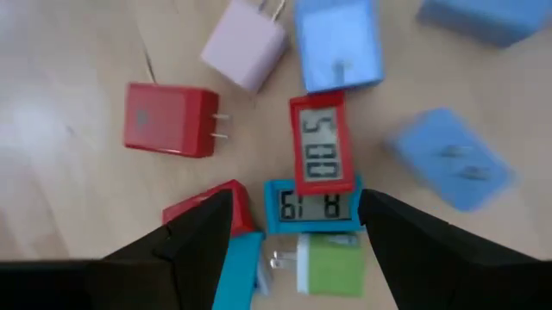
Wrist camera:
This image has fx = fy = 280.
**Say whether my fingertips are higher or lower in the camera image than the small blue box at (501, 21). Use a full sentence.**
In the camera image, the fingertips appear lower than the small blue box at (501, 21).

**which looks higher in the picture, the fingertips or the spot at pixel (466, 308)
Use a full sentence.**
In the picture, the fingertips appear higher than the spot at pixel (466, 308).

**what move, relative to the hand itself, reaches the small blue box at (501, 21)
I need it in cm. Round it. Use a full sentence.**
To land the fingertips on the small blue box at (501, 21), translate the gripper 11 cm right, 7 cm up and 7 cm forward.

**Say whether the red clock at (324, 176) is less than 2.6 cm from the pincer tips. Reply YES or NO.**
NO

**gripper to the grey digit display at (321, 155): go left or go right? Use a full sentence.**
To center on the grey digit display at (321, 155), the arm must translate right.

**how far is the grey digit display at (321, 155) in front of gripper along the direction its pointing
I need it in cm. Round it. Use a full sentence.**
The grey digit display at (321, 155) lies ahead of the gripper tips, along the gripper axis, by 6 cm.

